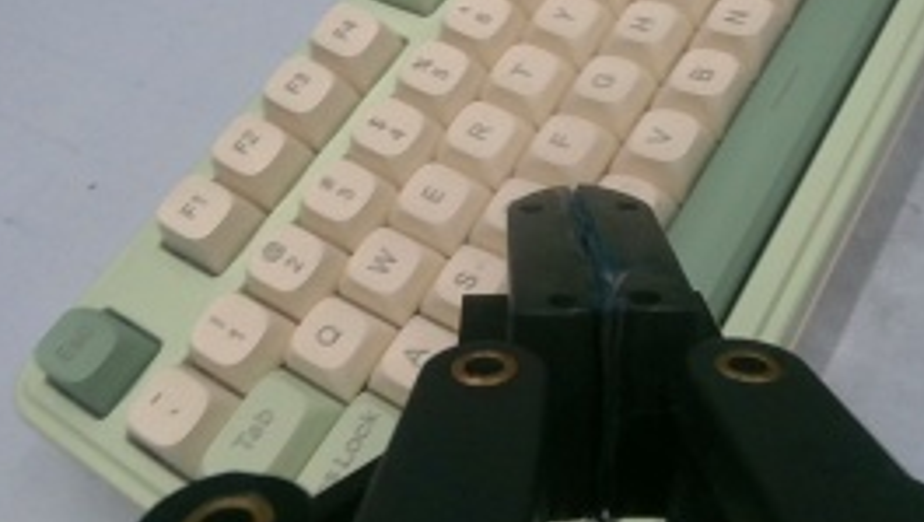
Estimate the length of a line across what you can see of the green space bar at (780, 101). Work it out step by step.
Actual size ≈ 1.7 cm
Opposite edges: (754, 87), (825, 125)
Size in the image = √((825 − 754)² + (125 − 87)²) = 81 px
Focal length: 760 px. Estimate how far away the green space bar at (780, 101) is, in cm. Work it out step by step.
Depth = focal length × actual size / size in the image = 760 × 1.7 / 81 = 16.0 cm
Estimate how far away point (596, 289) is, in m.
0.09
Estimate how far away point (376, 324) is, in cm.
15.4
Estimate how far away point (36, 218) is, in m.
0.23
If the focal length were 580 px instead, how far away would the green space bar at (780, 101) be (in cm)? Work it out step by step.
Depth = focal length × actual size / size in the image = 580 × 1.7 / 81 = 12.2 cm
